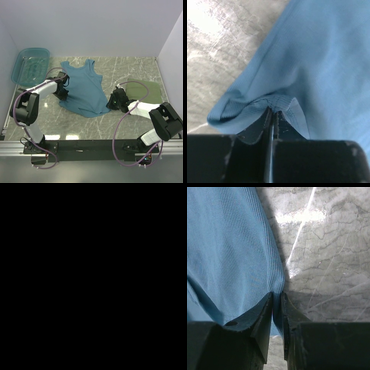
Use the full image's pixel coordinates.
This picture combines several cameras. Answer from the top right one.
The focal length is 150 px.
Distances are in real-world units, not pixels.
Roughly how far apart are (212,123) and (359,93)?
16.9 cm

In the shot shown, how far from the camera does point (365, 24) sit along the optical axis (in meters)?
0.129

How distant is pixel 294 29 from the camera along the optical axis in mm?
123

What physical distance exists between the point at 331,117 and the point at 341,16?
0.383 feet

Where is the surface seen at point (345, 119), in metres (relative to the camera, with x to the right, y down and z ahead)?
(0.088, 0.036, 0.193)

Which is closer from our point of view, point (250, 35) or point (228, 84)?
point (250, 35)

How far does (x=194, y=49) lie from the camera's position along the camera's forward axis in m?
0.122

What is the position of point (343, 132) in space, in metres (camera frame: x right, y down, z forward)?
(0.092, 0.058, 0.207)

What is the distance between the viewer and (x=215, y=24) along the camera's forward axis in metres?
0.114

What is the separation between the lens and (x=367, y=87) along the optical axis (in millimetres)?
168

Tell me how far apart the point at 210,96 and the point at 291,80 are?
83 mm

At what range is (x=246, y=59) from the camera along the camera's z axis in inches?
5.21

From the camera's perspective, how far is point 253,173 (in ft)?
0.206

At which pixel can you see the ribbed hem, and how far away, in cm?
(273, 105), 15.2 cm

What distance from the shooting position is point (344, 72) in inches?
6.06

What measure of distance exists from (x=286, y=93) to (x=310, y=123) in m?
0.058

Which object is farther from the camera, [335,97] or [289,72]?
[335,97]

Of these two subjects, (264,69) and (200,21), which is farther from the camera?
(264,69)
